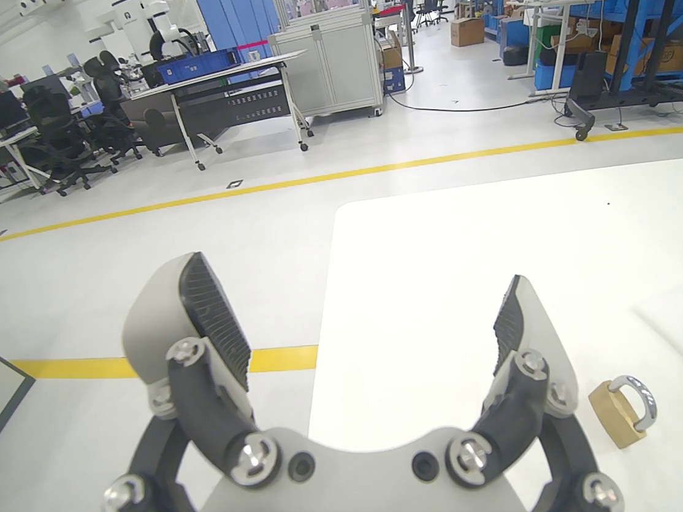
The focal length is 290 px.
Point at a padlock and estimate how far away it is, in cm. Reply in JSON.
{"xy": [612, 409], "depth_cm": 22.2}
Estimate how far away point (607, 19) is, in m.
2.166
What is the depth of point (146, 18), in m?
2.951
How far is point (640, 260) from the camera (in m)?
0.341
